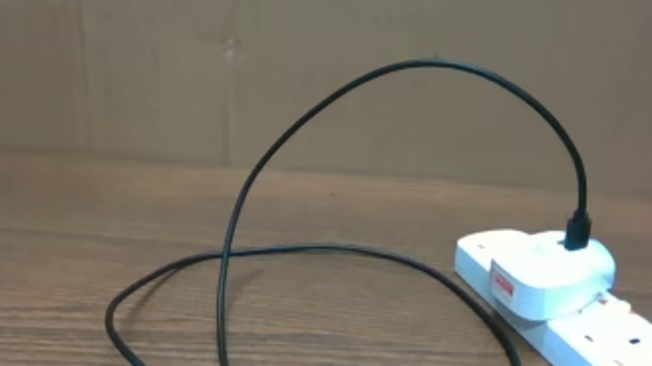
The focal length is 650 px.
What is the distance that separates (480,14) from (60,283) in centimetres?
40.9

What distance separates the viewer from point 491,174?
0.627 meters

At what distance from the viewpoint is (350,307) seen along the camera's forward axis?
438 mm

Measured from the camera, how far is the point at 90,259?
479mm

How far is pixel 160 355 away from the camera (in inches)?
15.10

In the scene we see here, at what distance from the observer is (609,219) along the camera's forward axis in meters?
0.568

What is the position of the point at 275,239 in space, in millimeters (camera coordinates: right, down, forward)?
(-42, 46, 518)

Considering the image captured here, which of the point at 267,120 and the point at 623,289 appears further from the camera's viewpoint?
the point at 267,120

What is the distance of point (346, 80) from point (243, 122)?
110mm

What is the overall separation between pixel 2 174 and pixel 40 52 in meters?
0.128

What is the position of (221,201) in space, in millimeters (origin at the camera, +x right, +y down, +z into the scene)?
(-95, 17, 576)

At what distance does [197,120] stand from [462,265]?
310 millimetres

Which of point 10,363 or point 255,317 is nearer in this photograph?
point 10,363

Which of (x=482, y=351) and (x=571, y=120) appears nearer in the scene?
(x=482, y=351)

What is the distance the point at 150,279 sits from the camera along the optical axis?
45.2 cm

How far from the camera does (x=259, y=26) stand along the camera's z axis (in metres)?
0.598

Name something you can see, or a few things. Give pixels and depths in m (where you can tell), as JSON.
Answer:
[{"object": "cardboard wall", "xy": [44, 2], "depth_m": 0.611}, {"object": "charger", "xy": [444, 66]}]

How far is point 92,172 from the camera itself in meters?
0.628
